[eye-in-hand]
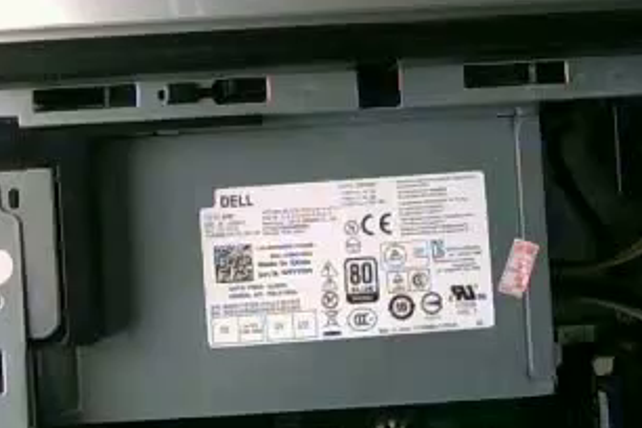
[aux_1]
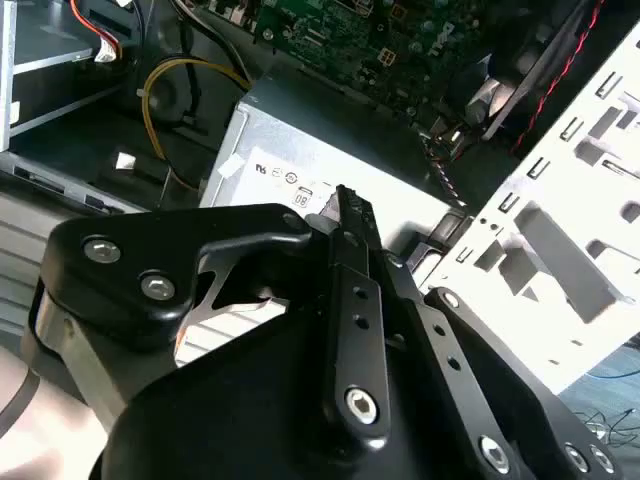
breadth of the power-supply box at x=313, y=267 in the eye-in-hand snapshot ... 3 inches
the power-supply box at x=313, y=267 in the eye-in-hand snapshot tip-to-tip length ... 5 inches
